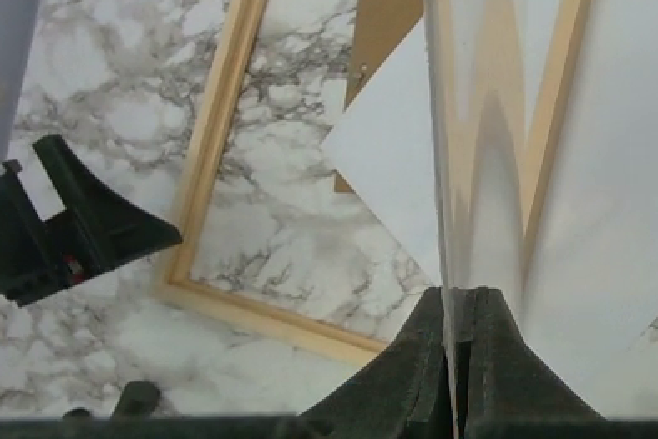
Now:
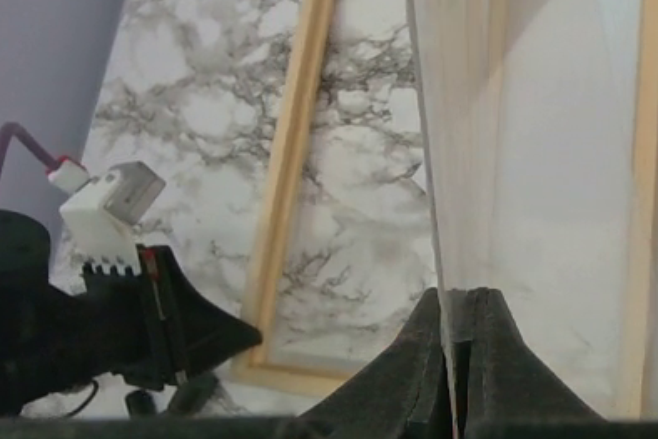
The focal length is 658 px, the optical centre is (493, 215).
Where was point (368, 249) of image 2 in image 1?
[308, 245]
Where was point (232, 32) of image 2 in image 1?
[156, 32]
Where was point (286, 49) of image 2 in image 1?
[212, 46]
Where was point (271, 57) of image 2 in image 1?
[197, 56]
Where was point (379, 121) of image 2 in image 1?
[312, 114]
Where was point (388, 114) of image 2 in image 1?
[321, 107]
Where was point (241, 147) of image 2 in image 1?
[171, 150]
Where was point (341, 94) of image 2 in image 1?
[272, 89]
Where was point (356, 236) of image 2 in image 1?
[295, 232]
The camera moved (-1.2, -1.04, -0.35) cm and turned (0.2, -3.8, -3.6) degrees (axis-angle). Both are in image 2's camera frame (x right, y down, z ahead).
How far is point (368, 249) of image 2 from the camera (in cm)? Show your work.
Same point in image 1: (308, 245)
Lens distortion: small
Corrected for the turn = (308, 245) rotated by (-0.2, 3.8, 3.6) degrees = (353, 237)
Parallax in x = 353 - 368 = -15 px
Pixels from centre = 353 - 493 = -140 px
Depth = (focal length * move right - pixels from centre * move ahead) / parallax = (658 * (-1.2) - (-140) * (-0.35)) / (-15) = (-789.6 - 49) / (-15) = -838.6 / (-15) = 55.9 cm
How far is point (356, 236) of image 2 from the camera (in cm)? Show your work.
Same point in image 1: (295, 232)
Lens distortion: small
Corrected for the turn = (295, 232) rotated by (-0.2, 3.8, 3.6) degrees = (341, 223)
Parallax in x = 341 - 356 = -15 px
Pixels from centre = 341 - 493 = -152 px
Depth = (focal length * move right - pixels from centre * move ahead) / parallax = (658 * (-1.2) - (-152) * (-0.35)) / (-15) = (-789.6 - 53.2) / (-15) = -842.8 / (-15) = 56.2 cm
